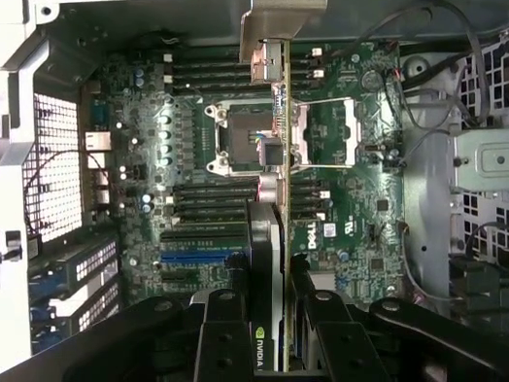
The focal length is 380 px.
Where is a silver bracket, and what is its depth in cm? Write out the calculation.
Location: (494, 158)
Edge pixels: (505, 128), (505, 189)
Span in the image = 189 - 128 = 61 px
Real span ~ 4.7 cm
Distance = focal length * real span / span in the image = 380 * 4.7 / 61 = 29.3 cm
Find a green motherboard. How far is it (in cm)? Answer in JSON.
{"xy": [182, 109], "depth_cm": 37.9}
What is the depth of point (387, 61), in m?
0.38
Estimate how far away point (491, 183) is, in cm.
29.8
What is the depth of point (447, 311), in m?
0.38
